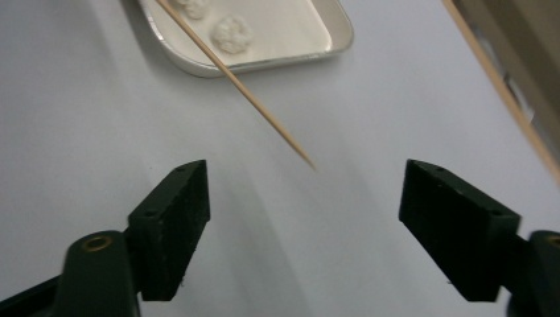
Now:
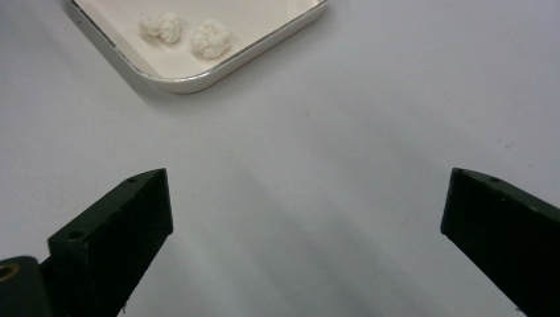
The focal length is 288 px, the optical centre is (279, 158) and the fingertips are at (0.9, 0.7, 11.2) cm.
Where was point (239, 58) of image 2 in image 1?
[255, 67]
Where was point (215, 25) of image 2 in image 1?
[243, 25]
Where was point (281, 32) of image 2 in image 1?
[295, 61]
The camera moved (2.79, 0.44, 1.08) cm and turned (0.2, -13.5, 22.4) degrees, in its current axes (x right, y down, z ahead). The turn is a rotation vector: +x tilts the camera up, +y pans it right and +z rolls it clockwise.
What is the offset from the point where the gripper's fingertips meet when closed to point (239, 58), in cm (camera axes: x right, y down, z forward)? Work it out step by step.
Same point in image 1: (255, 67)
Lens distortion: small
With the camera's turn undone = (255, 67) rotated by (-0.2, 13.5, -22.4) degrees = (289, 71)
Parallax in x = 289 - 239 = 50 px
Pixels from centre = 289 - 279 = 10 px
Depth = (focal length * move right - pixels from centre * move ahead) / parallax = (288 * 2.79 - 10 * 1.08) / 50 = (803.52 - 10.8) / 50 = 792.72 / 50 = 15.9 cm
Right of the camera = (x - centre x) * depth / focal length = (239 - 279) * 15.9 / 288 = -2.2 cm
Down from the camera = (y - centre y) * depth / focal length = (58 - 158) * 15.9 / 288 = -5.5 cm
From the fingertips = (right, down, depth) - fingertips = (-2.2, -5.5, 15.9) - (0.9, 0.7, 11.2) = (-3.1, -6.2, 4.7) cm
Between the fingers? no
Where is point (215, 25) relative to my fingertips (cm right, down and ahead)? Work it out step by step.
Same point in image 1: (243, 25)
Lens distortion: small
With the camera's turn undone = (243, 25) rotated by (-0.2, 13.5, -22.4) degrees = (263, 39)
Parallax in x = 263 - 215 = 48 px
Pixels from centre = 263 - 279 = -16 px
Depth = (focal length * move right - pixels from centre * move ahead) / parallax = (288 * 2.79 - (-16) * 1.08) / 48 = (803.52 - (-17.28)) / 48 = 820.8 / 48 = 17.1 cm
Right of the camera = (x - centre x) * depth / focal length = (215 - 279) * 17.1 / 288 = -3.8 cm
Down from the camera = (y - centre y) * depth / focal length = (25 - 158) * 17.1 / 288 = -7.9 cm
From the fingertips = (right, down, depth) - fingertips = (-3.8, -7.9, 17.1) - (0.9, 0.7, 11.2) = (-4.7, -8.6, 5.9) cm
Between the fingers? no
